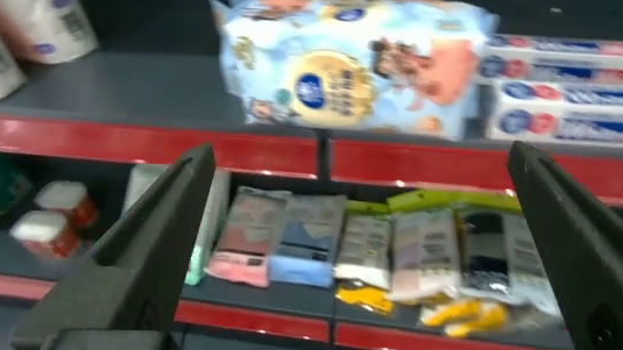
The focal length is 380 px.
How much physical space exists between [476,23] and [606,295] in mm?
264

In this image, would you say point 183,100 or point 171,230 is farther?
point 183,100

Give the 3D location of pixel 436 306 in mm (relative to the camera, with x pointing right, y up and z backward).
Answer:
(208, -222, -641)

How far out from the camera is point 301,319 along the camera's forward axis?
2.258 feet

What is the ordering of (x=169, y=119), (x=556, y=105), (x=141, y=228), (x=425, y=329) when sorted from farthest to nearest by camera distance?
(x=425, y=329), (x=169, y=119), (x=556, y=105), (x=141, y=228)

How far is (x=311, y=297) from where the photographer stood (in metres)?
0.706

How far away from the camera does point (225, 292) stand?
72.2 cm

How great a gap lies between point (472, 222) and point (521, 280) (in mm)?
129

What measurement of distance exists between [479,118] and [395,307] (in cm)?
42.5

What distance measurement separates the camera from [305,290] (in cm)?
71.5

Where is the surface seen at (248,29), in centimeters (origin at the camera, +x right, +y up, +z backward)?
(-5.2, 11.9, -31.4)

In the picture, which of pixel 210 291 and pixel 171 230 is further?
pixel 210 291

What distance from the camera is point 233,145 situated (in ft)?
1.277

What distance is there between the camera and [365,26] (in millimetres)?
300

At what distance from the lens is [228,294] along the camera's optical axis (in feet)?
2.358

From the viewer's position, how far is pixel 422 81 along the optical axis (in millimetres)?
309

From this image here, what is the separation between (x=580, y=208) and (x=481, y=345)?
24.81 inches

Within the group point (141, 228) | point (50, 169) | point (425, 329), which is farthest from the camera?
point (50, 169)

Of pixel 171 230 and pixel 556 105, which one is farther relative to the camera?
pixel 556 105

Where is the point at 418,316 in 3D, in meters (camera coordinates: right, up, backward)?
(0.184, -0.247, -0.661)

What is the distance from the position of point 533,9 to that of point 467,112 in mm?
306

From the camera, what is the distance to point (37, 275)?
77.2cm

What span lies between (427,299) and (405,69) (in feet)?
1.543
